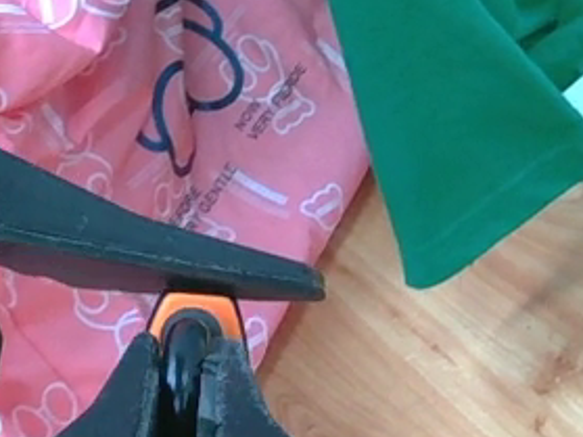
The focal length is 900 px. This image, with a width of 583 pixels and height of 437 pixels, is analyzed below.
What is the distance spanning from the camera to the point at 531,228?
1.752ft

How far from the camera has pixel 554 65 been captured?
57.2cm

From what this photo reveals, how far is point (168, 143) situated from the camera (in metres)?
0.52

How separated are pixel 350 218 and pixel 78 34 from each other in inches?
10.23

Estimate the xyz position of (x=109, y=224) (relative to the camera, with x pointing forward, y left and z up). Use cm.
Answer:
(16.9, 3.5, -0.1)

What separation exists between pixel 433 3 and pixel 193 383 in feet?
0.77

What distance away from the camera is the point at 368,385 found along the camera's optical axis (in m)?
0.50

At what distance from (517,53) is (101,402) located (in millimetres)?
260

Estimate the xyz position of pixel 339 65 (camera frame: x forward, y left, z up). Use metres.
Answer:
(0.591, -0.030, 0.098)

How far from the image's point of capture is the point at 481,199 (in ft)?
1.25

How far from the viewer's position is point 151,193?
0.51m

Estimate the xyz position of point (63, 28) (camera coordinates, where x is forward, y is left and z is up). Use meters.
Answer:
(0.390, 0.100, 0.083)

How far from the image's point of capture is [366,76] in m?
0.35

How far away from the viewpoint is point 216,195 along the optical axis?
1.791ft

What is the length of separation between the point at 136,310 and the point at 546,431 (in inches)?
8.28

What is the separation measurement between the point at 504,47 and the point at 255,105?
0.25 metres

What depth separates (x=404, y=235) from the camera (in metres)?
0.40

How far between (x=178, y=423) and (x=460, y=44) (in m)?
0.25
